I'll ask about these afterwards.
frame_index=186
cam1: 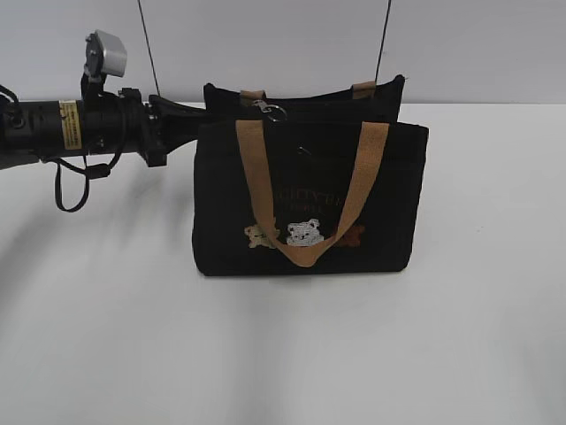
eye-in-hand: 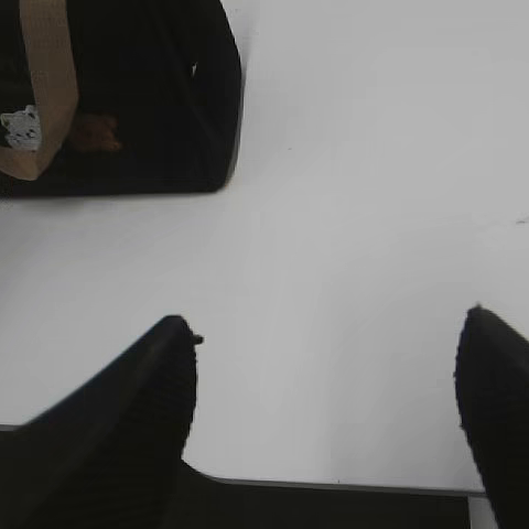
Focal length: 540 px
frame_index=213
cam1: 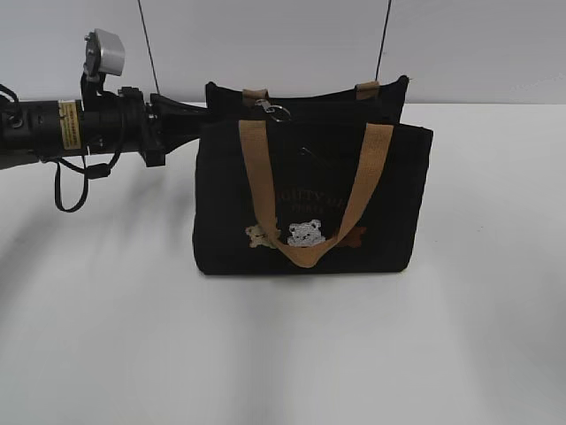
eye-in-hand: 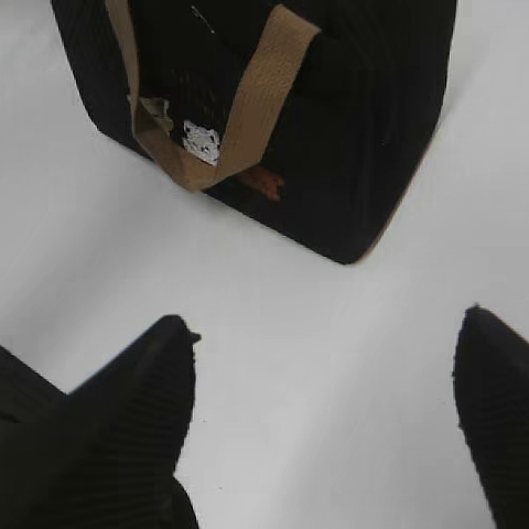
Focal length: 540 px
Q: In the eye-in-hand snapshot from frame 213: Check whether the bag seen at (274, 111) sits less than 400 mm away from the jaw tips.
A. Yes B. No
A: A
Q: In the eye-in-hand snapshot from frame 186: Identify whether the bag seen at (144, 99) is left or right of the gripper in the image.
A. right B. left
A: B
